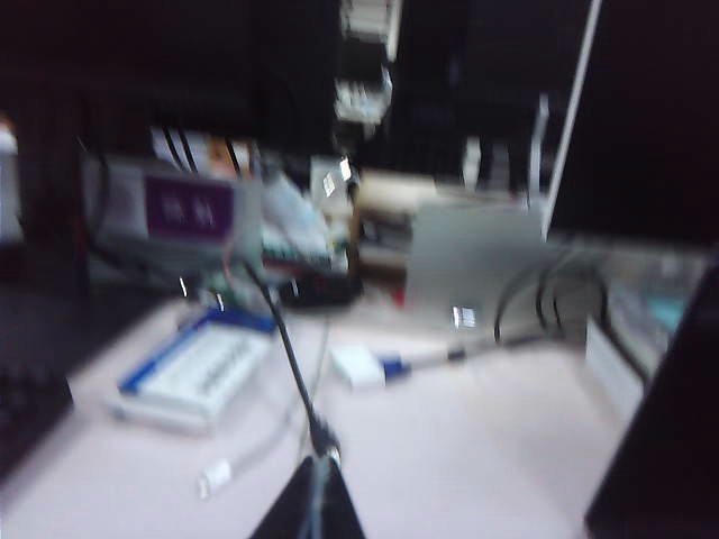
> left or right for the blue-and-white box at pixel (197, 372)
Easy: left.
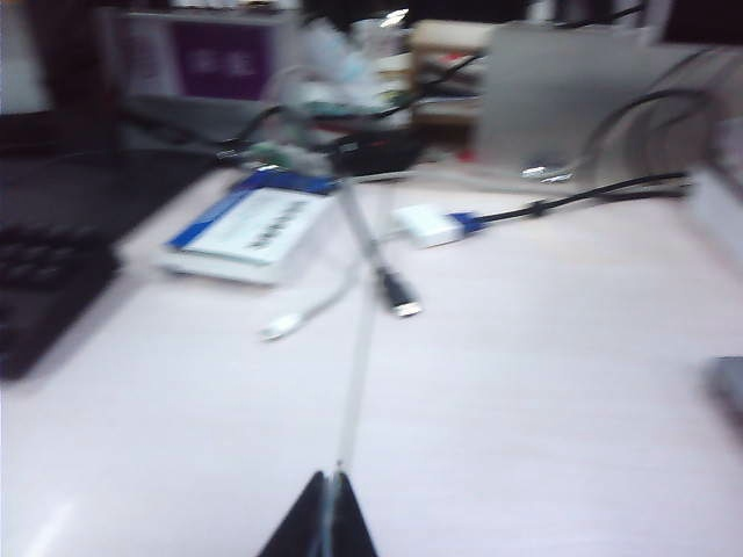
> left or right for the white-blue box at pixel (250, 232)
Easy: left.
